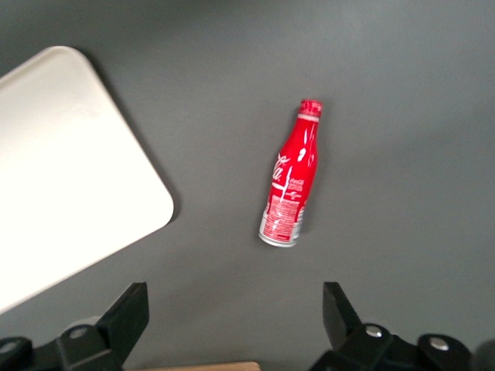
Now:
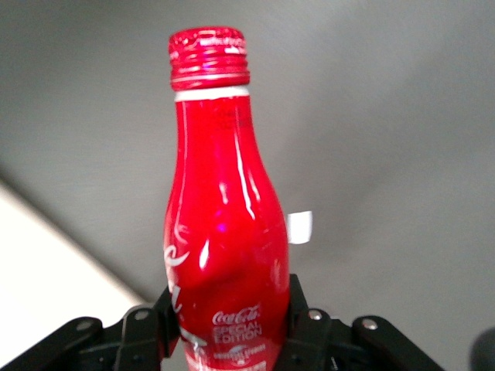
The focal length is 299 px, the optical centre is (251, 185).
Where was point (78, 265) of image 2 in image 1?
[145, 160]
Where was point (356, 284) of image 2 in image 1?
[313, 220]
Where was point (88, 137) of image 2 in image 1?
[178, 82]
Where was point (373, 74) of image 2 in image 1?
[355, 93]
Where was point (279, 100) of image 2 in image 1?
[297, 93]
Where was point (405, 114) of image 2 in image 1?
[367, 122]
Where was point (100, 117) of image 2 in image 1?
[190, 72]
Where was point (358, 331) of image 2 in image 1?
on the gripper
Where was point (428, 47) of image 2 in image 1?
[389, 87]
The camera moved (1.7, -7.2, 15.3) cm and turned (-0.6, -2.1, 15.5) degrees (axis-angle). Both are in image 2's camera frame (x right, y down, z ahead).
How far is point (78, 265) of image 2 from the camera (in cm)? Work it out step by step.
In image 1: (145, 160)
Lens distortion: small
With the camera's turn undone = (145, 160) rotated by (0.6, 2.1, -15.5) degrees = (154, 185)
Parallax in y = 185 − 265 = -80 px
Pixels from centre = 185 − 185 = 0 px
Depth = (focal length × move down − pixels from centre × move ahead) / parallax = (299 × (-7.2) − 0 × 15.3) / (-80) = (-2152.8 − 0) / (-80) = -2152.8 / (-80) = 26.9 cm
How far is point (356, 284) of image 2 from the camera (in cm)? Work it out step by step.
In image 1: (313, 220)
Lens distortion: small
With the camera's turn undone = (313, 220) rotated by (0.6, 2.1, -15.5) degrees = (331, 198)
Parallax in y = 198 − 284 = -86 px
Pixels from centre = 198 − 185 = 13 px
Depth = (focal length × move down − pixels from centre × move ahead) / parallax = (299 × (-7.2) − 13 × 15.3) / (-86) = (-2152.8 − 198.9) / (-86) = -2351.7 / (-86) = 27.3 cm
